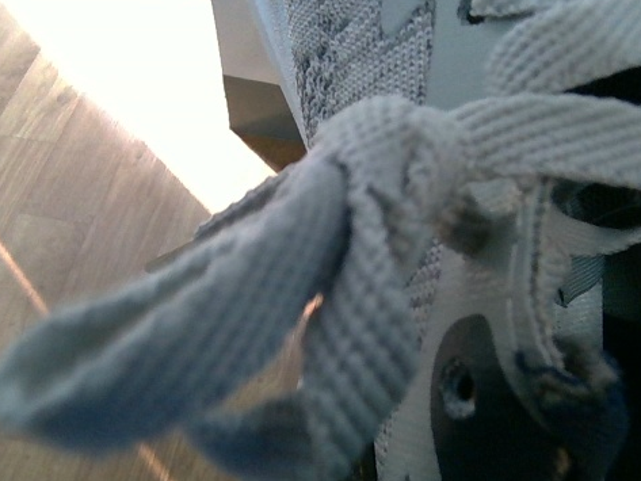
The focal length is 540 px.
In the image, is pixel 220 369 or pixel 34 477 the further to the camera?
pixel 34 477

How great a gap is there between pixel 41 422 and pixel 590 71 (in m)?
0.077

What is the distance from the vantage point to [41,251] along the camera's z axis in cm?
65.9

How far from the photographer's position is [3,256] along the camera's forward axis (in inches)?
26.25

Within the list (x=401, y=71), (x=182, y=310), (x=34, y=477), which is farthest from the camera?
(x=34, y=477)

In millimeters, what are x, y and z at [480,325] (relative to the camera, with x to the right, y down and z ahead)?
(21, 11, 70)

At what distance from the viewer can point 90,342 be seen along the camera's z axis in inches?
2.55

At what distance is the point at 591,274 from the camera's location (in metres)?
0.088

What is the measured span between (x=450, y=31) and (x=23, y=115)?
0.802 metres

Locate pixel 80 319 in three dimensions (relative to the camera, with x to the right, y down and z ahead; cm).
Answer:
(-2.9, 0.9, 6.5)

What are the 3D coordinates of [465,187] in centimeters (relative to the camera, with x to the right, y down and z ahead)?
(1.8, -0.7, 6.8)

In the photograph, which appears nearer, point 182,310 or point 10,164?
point 182,310

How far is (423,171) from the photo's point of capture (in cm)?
6.6

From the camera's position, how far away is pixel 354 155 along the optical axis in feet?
0.217

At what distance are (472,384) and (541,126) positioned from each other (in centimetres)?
3.4

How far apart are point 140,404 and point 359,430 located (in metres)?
0.026

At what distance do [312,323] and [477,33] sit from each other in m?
0.046

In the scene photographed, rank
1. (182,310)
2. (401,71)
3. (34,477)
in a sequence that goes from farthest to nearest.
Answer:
(34,477), (401,71), (182,310)

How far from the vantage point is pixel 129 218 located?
67.8cm

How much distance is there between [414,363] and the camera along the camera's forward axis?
0.066 m

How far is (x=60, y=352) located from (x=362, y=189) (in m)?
0.041

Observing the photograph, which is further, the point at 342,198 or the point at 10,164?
the point at 10,164

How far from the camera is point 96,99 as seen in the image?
75.9 centimetres
